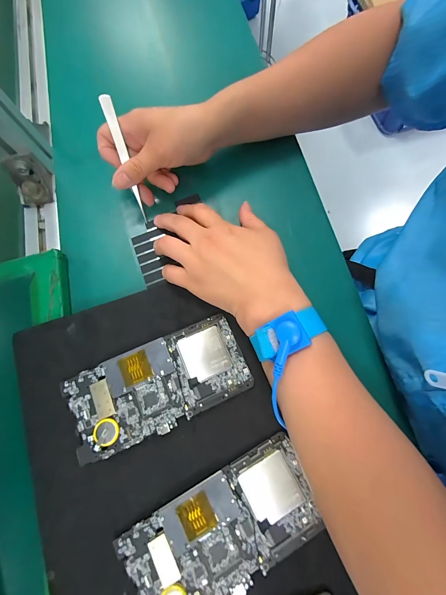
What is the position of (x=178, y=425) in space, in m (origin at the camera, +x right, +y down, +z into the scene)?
(-0.040, 0.108, 0.237)

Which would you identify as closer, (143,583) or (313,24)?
(143,583)

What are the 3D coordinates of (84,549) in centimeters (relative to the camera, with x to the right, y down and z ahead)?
(-10.8, 19.1, 21.7)

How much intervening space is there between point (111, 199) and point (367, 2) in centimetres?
142.4

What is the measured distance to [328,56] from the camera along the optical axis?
0.851 feet

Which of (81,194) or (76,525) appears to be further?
(81,194)

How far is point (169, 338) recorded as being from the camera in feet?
0.835

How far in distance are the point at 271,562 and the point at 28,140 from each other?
451 millimetres

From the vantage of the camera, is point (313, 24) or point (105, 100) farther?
point (313, 24)

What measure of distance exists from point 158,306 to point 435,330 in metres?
0.224

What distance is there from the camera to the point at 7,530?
220 mm

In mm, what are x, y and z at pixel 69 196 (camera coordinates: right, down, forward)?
(-188, -123, 311)

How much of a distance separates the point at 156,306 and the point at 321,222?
0.202 meters

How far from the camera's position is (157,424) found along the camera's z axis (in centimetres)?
23.5

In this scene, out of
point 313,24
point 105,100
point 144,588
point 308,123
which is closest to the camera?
point 144,588

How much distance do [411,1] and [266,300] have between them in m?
0.295

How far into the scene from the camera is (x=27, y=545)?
21.9 centimetres

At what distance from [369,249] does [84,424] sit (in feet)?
1.324

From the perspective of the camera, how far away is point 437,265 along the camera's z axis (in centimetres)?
20.8

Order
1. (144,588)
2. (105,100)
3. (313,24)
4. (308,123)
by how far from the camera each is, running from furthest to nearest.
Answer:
(313,24) > (308,123) > (105,100) > (144,588)

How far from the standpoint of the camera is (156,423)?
235mm

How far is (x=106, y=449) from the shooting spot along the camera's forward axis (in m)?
0.227

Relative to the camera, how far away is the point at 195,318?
261 mm
